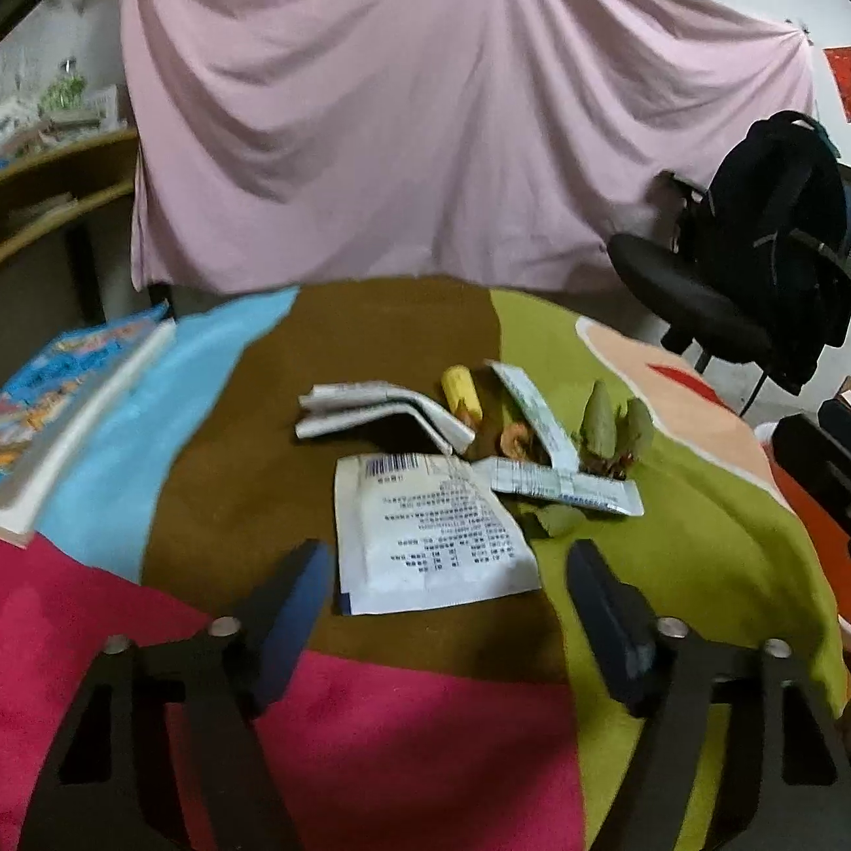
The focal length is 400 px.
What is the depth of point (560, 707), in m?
0.095
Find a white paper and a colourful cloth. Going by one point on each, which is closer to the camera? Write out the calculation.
White paper: at (426, 536), depth ≈ 12.9 cm
Colourful cloth: at (473, 728), depth ≈ 9.0 cm
Depths: 9.0 < 12.9
Closer: colourful cloth
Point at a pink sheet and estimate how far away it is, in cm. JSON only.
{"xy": [317, 140], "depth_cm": 65.7}
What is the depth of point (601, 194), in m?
0.798
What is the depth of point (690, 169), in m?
0.730
